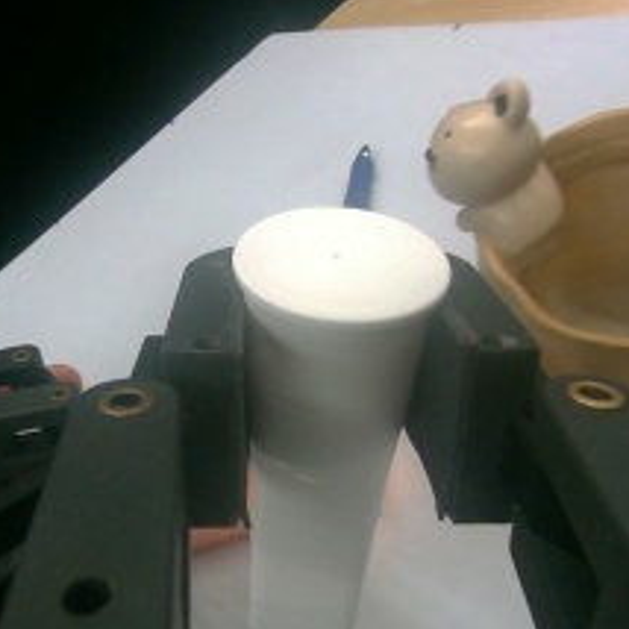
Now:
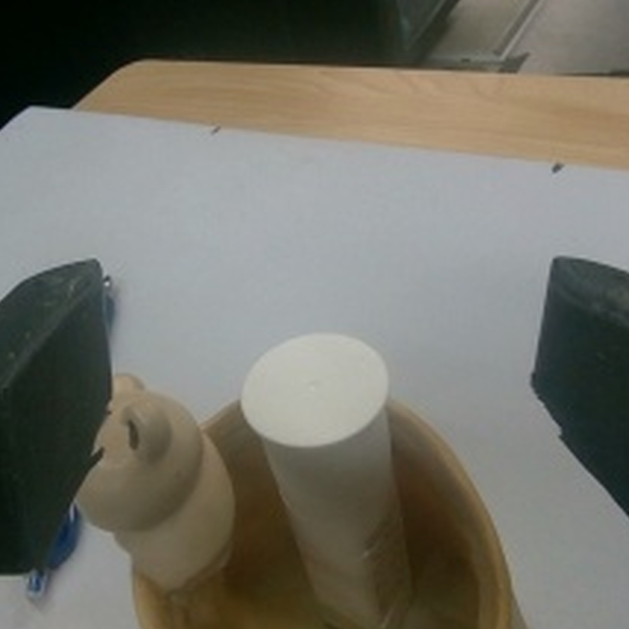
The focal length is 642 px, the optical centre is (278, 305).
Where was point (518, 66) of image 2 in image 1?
out of view
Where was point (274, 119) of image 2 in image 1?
[512, 16]
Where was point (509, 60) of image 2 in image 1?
out of view
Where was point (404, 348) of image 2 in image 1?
out of view
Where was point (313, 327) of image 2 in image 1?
hidden
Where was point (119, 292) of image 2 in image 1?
[376, 159]
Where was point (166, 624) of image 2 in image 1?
[509, 275]
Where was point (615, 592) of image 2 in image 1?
out of view
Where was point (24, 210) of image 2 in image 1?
[279, 110]
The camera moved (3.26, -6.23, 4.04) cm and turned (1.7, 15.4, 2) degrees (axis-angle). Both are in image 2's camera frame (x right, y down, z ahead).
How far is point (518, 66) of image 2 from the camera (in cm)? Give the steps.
In image 1: out of view, so can't triangulate
Depth by eye ≈ 151.7 cm
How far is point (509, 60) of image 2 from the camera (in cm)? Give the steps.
In image 1: out of view, so can't triangulate
Depth by eye ≈ 155.2 cm
